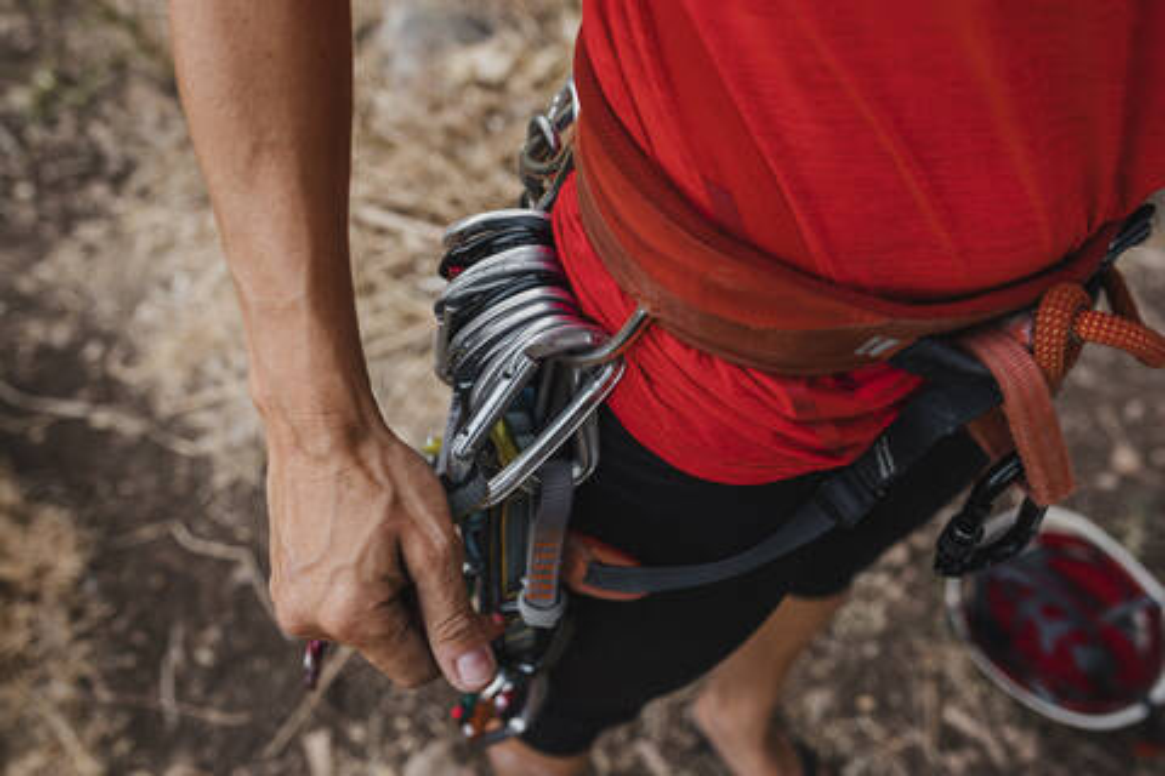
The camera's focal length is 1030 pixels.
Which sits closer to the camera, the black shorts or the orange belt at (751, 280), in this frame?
Out of the black shorts and the orange belt at (751, 280), closest to the camera is the orange belt.
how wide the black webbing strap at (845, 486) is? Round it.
Width-wise, the black webbing strap at (845, 486) comes in at 3 centimeters.
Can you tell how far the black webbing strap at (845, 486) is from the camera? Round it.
The distance from the camera to the black webbing strap at (845, 486) is 62 centimeters.
